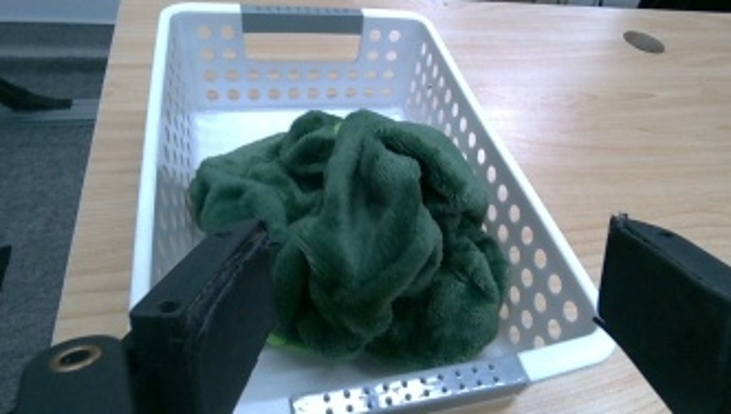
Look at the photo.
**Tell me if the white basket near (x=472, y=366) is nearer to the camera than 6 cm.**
no

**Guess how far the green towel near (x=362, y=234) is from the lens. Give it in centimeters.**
about 19.3 cm

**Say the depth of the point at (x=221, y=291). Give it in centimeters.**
about 7.5 cm

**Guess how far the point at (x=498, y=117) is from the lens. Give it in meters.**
about 0.395 m

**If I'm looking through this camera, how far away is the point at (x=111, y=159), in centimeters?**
about 30.8 cm

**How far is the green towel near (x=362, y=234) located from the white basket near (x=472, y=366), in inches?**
about 2.6 in

